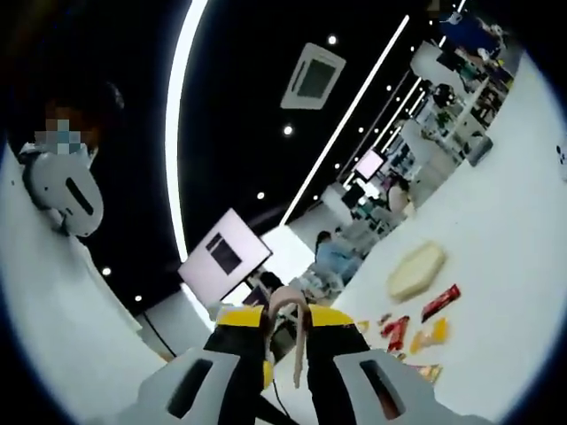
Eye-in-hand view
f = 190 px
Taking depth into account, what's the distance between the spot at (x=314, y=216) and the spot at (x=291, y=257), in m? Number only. 1.716
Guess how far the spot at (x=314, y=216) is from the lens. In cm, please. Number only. 643.5
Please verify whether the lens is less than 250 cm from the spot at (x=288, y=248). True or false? false
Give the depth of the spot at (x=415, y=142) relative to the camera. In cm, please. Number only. 172.0
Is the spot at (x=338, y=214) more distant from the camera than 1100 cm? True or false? false
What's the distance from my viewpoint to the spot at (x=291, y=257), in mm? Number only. 5575
